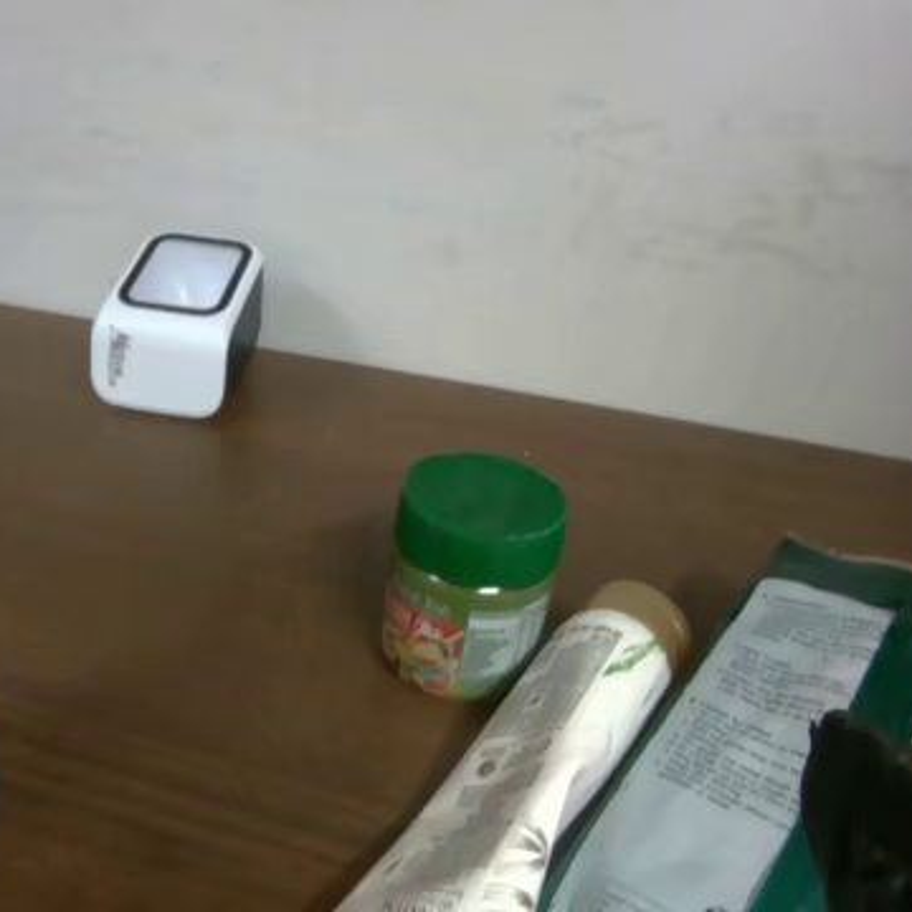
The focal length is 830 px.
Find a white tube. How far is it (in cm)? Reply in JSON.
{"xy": [464, 865], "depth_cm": 23.6}
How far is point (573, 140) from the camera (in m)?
0.543
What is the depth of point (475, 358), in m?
0.626
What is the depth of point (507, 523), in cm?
30.7
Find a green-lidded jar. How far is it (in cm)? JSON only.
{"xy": [480, 520], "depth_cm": 30.7}
